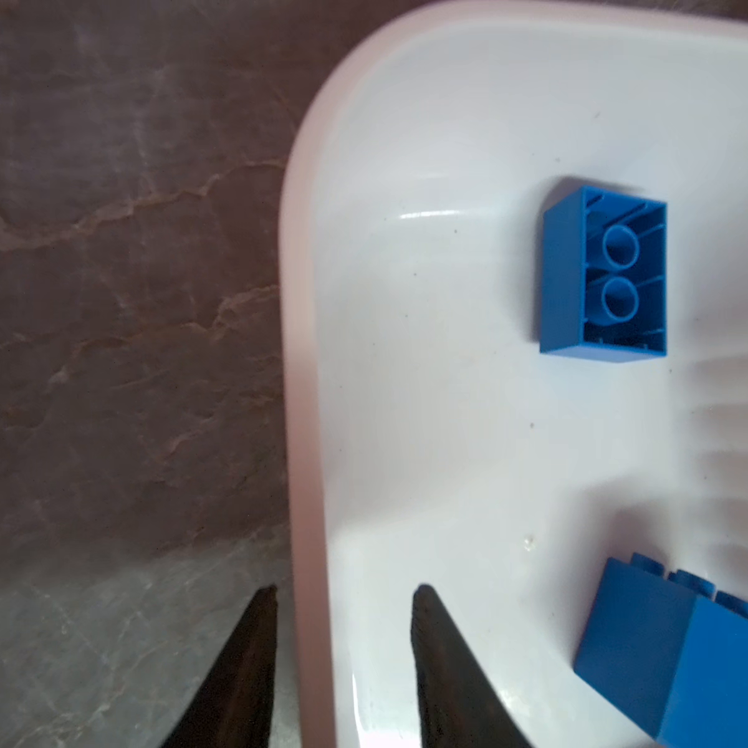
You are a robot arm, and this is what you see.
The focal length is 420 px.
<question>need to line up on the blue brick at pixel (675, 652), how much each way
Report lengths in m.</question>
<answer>right by 0.094 m, down by 0.031 m</answer>
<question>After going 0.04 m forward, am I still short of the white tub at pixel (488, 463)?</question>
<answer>yes</answer>
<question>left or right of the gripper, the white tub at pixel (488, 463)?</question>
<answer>right</answer>
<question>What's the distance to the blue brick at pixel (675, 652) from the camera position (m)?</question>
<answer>0.118 m</answer>
